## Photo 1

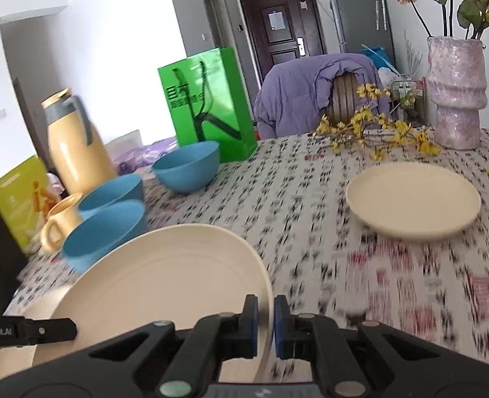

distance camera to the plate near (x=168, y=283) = 20.2 cm.
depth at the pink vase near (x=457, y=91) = 44.4 cm.
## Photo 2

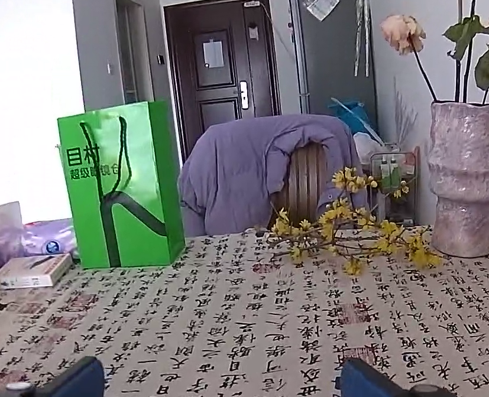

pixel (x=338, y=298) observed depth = 54.7 cm.
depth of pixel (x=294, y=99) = 484.5 cm.
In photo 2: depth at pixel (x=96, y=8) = 306.8 cm.
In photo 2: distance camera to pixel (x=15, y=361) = 45.3 cm.
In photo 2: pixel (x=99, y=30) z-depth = 313.3 cm.
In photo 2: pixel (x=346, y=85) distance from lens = 310.3 cm.
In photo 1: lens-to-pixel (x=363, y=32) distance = 250.7 cm.
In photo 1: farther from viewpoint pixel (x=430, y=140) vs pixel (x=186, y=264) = Pixel (x=430, y=140).
